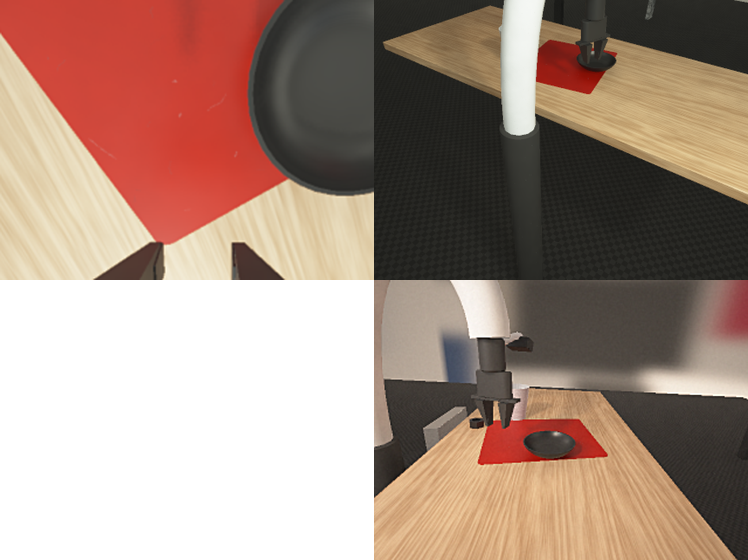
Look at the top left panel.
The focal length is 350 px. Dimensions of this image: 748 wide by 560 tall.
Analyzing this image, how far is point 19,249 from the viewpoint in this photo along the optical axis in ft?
0.827

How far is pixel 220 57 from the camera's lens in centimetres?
21.9

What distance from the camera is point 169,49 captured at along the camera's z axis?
0.722 ft

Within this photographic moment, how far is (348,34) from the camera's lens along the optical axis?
0.685ft

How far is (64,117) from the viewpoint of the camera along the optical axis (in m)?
0.231

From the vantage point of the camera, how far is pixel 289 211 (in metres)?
0.236

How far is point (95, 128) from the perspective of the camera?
23.1 centimetres

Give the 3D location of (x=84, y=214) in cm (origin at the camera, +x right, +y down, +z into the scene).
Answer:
(-7.1, 5.4, 24.4)

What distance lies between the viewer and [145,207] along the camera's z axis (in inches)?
9.40

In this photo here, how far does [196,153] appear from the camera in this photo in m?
0.230
